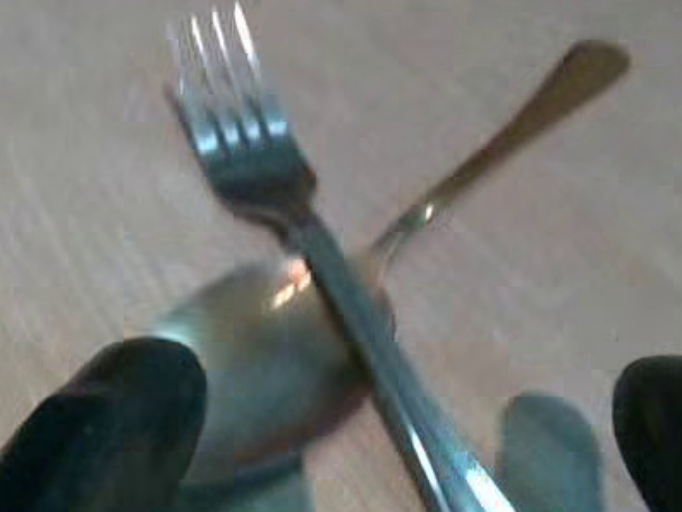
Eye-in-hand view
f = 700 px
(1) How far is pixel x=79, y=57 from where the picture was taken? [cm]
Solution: 22.6 centimetres
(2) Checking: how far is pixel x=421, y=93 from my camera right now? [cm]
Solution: 20.8 centimetres
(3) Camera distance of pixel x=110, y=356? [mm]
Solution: 94 millimetres
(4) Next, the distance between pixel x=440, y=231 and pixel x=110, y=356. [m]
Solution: 0.094 metres
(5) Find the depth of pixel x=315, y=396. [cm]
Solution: 13.4 centimetres
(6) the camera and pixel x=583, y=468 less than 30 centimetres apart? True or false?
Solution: True
